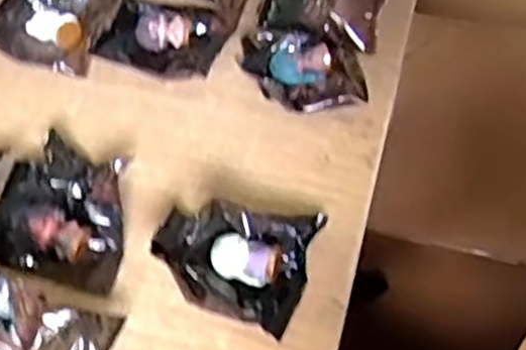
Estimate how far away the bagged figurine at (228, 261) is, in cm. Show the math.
Edge pixels: (157, 228), (304, 290)
True size ~ 8.9 cm
Apparent size = sqrt((304 - 157)**2 + (290 - 228)**2) = 160 px
Focal length ~ 750 px
Distance = focal length * true size / apparent size = 750 * 8.9 / 160 = 41.7 cm
